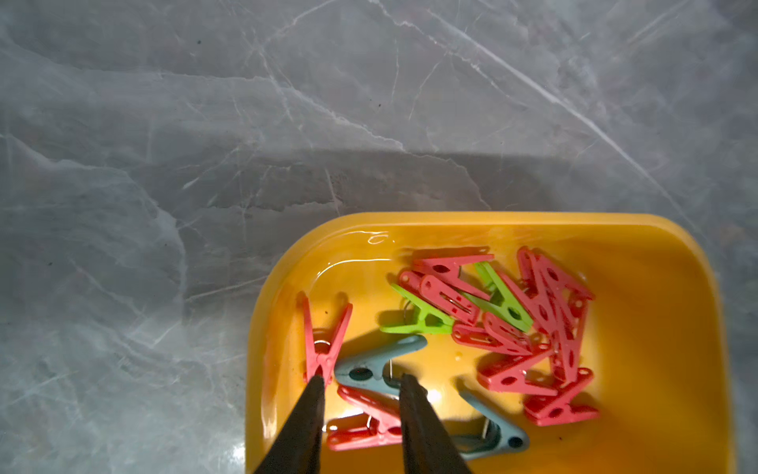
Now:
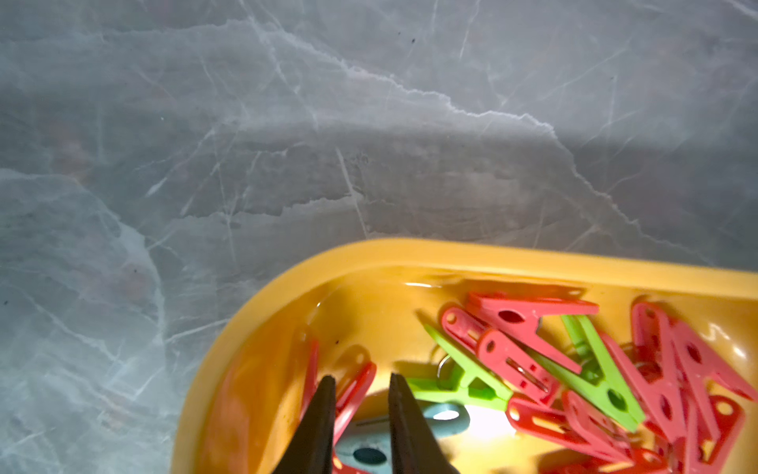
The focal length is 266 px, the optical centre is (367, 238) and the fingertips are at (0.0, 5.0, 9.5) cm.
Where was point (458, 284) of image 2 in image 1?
[407, 255]
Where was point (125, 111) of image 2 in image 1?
[172, 128]
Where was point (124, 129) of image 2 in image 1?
[169, 140]
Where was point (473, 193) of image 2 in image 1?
[415, 206]
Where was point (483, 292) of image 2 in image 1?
[422, 256]
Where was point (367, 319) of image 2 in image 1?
[352, 281]
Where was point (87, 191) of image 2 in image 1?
[134, 182]
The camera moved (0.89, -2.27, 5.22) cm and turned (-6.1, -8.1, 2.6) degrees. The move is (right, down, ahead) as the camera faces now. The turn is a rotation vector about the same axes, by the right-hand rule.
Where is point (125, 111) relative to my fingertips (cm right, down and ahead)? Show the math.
Match in image 1: (172, 128)
Lens distortion: small
Corrected for the turn = (172, 128) rotated by (6.1, 8.1, -2.6) degrees = (212, 113)
Shift in x = 212 − 125 = 87 px
Pixels from centre = 212 − 367 = -155 px
Depth = (focal length × move right − pixels from centre × move ahead) ÷ shift = (266 × 0.89 − (-155) × 5.22) ÷ 87 = (236.74 − (-809.1)) ÷ 87 = 1045.84 ÷ 87 = 12.0 cm
Right of the camera ≈ -10.9 cm
Down from the camera ≈ -5.4 cm
Offset = (right, down, depth) − fingertips = (-10.9, -5.4, 12.0) − (0.0, 5.0, 9.5) = (-10.9, -10.4, 2.5) cm
Would the fingertips close on that exact spot? no
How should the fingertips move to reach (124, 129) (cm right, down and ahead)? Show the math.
Match in image 1: (169, 140)
Lens distortion: small
Corrected for the turn = (169, 140) rotated by (6.1, 8.1, -2.6) degrees = (211, 125)
Shift in x = 211 − 124 = 87 px
Pixels from centre = 211 − 367 = -156 px
Depth = (focal length × move right − pixels from centre × move ahead) ÷ shift = (266 × 0.89 − (-156) × 5.22) ÷ 87 = (236.74 − (-814.32)) ÷ 87 = 1051.06 ÷ 87 = 12.1 cm
Right of the camera ≈ -11.1 cm
Down from the camera ≈ -4.7 cm
Offset = (right, down, depth) − fingertips = (-11.1, -4.7, 12.1) − (0.0, 5.0, 9.5) = (-11.1, -9.7, 2.6) cm
Would the fingertips close on that exact spot? no
